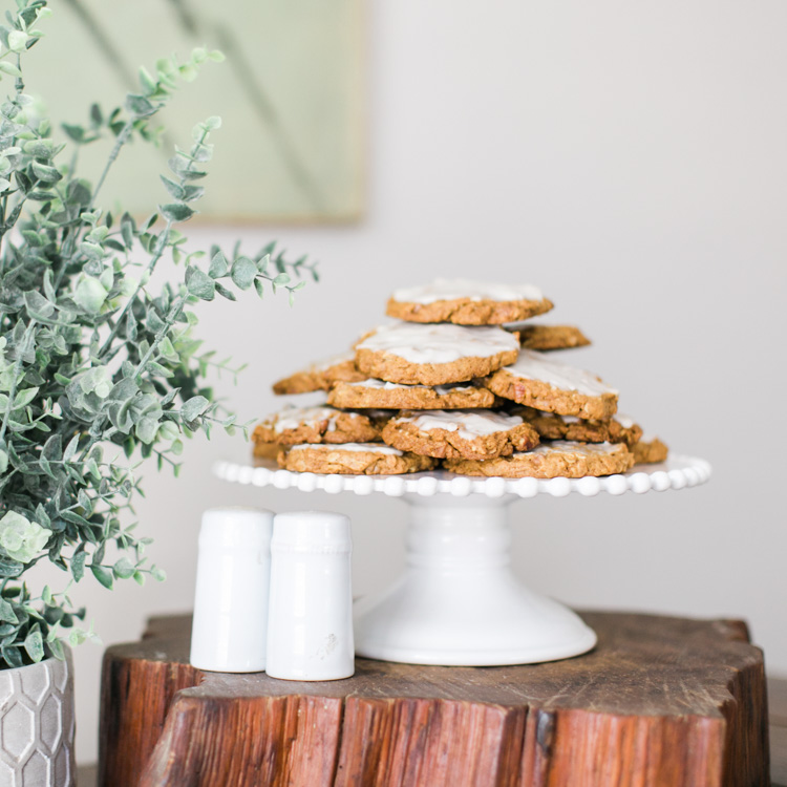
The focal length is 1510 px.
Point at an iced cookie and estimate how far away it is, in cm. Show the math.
Pixel: (551, 461)
Edges: (446, 469), (633, 456)
Apparent size = √((633 - 446)² + (469 - 456)²) = 187 px
Physical size ≈ 10.1 cm
Distance from the camera = focal length · physical size / apparent size = 1510 · 10.1 / 187 = 81.6 cm
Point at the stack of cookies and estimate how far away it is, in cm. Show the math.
Pixel: (458, 396)
Edges: (278, 392), (615, 392)
Apparent size = 615 - 278 = 337 px
Physical size ≈ 18.7 cm
Distance from the camera = focal length · physical size / apparent size = 1510 · 18.7 / 337 = 83.8 cm
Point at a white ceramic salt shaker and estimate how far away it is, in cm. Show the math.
Pixel: (311, 597)
Edges: (311, 511), (311, 679)
Apparent size = 679 - 511 = 168 px
Physical size ≈ 8.9 cm
Distance from the camera = focal length · physical size / apparent size = 1510 · 8.9 / 168 = 80.0 cm
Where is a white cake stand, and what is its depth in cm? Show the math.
Pixel: (466, 561)
Edges: (222, 477), (709, 473)
Apparent size = √((709 - 222)² + (477 - 473)²) = 487 px
Physical size ≈ 28.1 cm
Distance from the camera = focal length · physical size / apparent size = 1510 · 28.1 / 487 = 87.1 cm
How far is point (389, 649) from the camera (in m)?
0.855
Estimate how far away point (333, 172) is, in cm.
113.8
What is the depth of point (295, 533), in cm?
79.5
